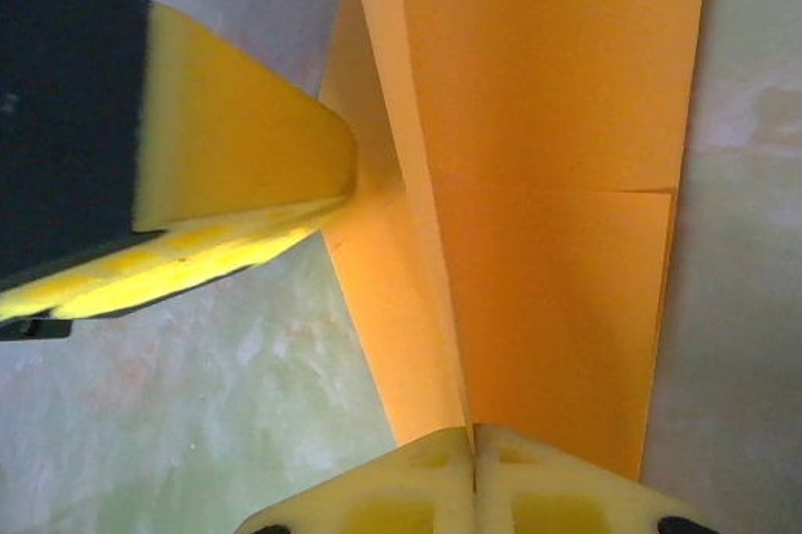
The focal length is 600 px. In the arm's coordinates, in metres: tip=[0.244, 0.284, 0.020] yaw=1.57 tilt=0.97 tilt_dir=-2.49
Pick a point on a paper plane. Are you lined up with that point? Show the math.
Paper plane: at (559, 82)
Going straight down, the gripper lands at: (509, 452)
Error right in the image ≈ 0.017 m
Error up in the image ≈ 0.060 m
Image right, in the arm's axes = (cos(yaw), sin(yaw)) = (cos(1.57), sin(1.57)) = (0.001, 1.000)
Image up, in the arm's axes = (-sin(yaw), cos(yaw)) = (-1.000, 0.001)
Move = error right × image right + error up × image up = 0.017 × (0.001, 1.000) + 0.060 × (-1.000, 0.001) = (-0.060, 0.017) m
Target = tip + move = (0.244, 0.284) + (-0.060, 0.017) = (0.184, 0.301) m
Length of the move = √((-0.060)² + 0.017²) = 0.062 m
Lined up (within 0.02 m)? 0.062 ≥ 0.02, so no
